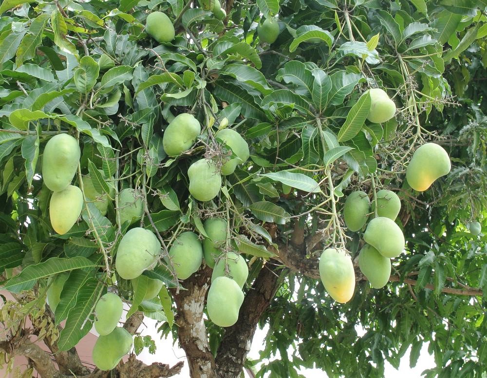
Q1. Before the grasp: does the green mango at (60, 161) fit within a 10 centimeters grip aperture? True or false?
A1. True.

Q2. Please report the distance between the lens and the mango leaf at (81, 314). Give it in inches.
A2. 66.4 inches.

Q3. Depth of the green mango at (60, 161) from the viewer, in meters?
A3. 1.557 meters.

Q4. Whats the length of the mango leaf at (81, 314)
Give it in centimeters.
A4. 17.3 centimeters.

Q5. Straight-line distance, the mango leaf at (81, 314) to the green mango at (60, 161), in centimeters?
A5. 35.9 centimeters.

